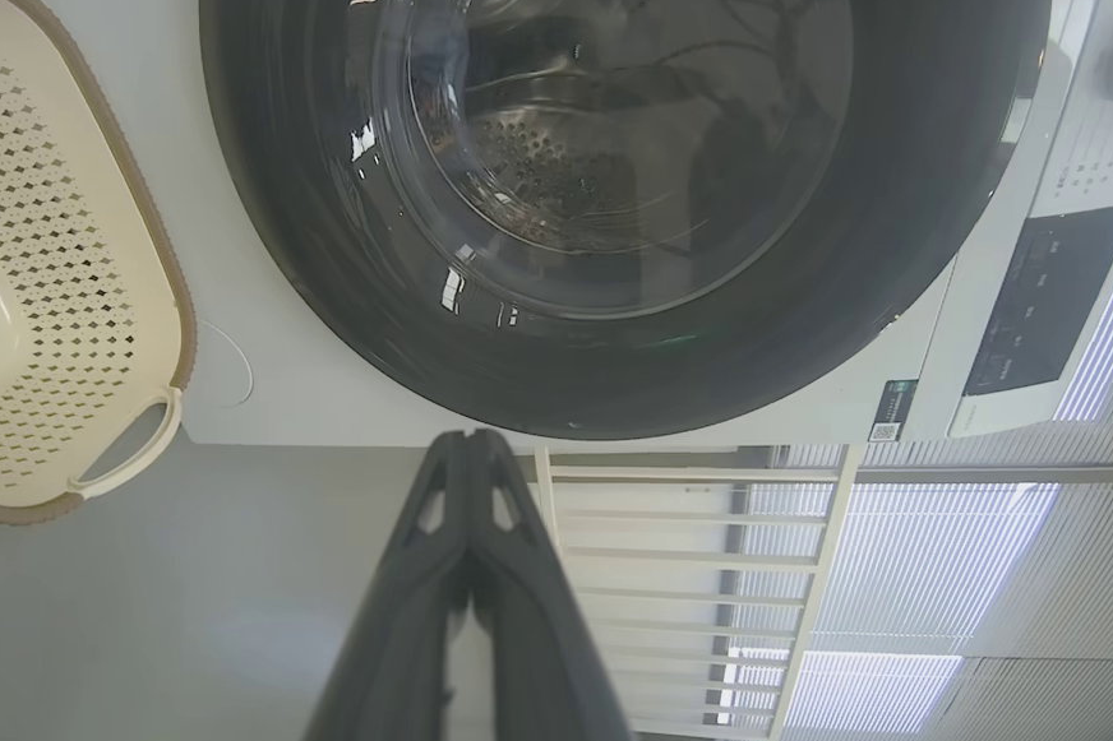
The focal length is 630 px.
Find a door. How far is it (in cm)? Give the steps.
Location: (282, 148)
Edges: (227, 166), (998, 166)
Span in the image = 998 - 227 = 771 px
Physical span: about 45.7 cm
Depth = focal length * physical span / span in the image = 630 * 45.7 / 771 = 37.3 cm
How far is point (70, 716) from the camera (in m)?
0.499
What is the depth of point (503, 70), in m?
0.415
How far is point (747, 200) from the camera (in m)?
0.411
